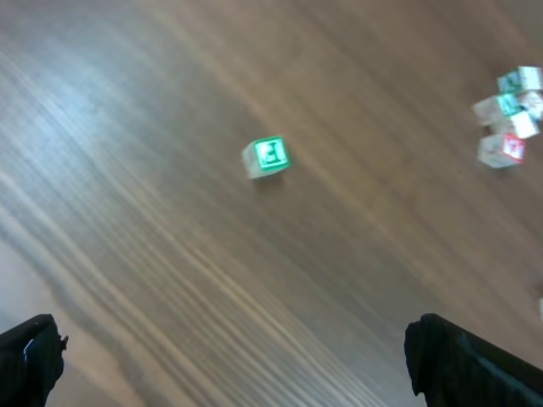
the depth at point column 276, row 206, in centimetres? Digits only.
35.9
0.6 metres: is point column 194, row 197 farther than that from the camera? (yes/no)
no
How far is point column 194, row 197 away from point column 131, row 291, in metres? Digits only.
0.097
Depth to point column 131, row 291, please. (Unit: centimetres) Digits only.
30.0
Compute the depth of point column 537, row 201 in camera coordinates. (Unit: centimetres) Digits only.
48.9
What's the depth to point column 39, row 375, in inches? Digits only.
3.2
